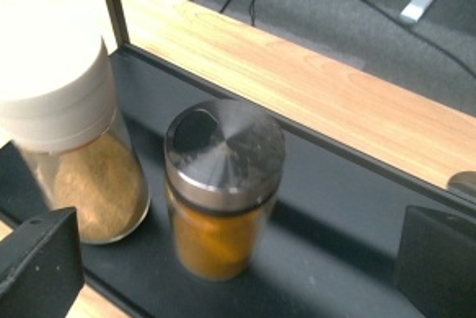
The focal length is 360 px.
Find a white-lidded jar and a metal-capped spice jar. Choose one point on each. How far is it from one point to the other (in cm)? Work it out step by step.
White-lidded jar: at (51, 101), depth: about 14.4 cm
Metal-capped spice jar: at (224, 136), depth: about 15.7 cm
Difference across the image: about 7.2 cm
Depth difference = 15.7 - 14.4 = 1.3 cm
Total distance = sqrt(difference across the image^2 + depth difference^2) = sqrt(7.2^2 + 1.3^2) = 7.3 cm
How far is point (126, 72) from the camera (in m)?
0.363
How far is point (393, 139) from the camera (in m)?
0.321
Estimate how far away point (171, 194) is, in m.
0.176
